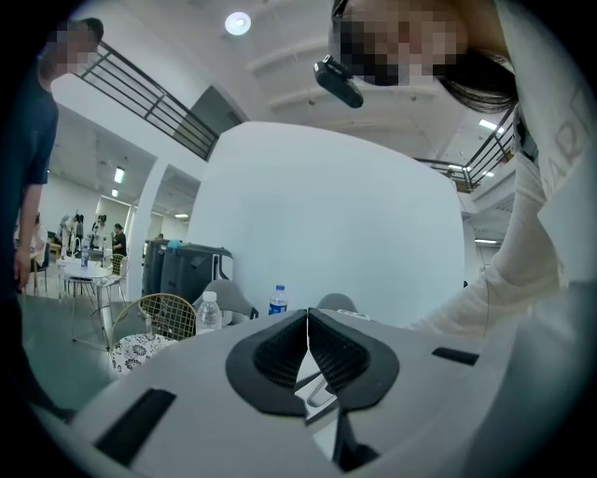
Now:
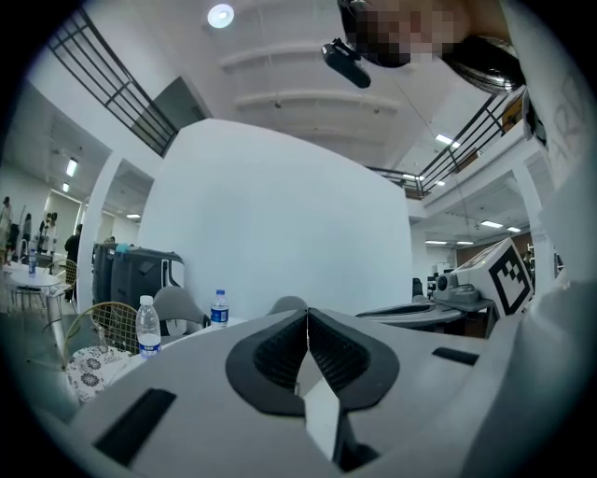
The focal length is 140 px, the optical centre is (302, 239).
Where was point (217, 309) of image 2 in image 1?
[277, 304]
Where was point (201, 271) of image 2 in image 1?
[249, 265]
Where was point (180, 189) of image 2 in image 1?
[227, 190]
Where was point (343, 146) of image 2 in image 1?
[383, 137]
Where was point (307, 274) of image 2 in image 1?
[355, 271]
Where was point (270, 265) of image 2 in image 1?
[318, 262]
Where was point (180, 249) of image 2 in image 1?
[229, 245]
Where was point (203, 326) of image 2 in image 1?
[249, 319]
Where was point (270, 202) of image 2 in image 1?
[316, 198]
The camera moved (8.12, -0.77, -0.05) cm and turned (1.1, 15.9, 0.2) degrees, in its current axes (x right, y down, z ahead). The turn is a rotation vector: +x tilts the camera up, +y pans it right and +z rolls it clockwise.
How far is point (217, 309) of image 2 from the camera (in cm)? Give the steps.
Match in image 1: (277, 304)
Lens distortion: too large to triangulate
Depth by eye: about 41.0 cm
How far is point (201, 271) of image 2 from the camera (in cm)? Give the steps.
Match in image 1: (249, 265)
Lens distortion: too large to triangulate
Depth by eye: about 129.1 cm
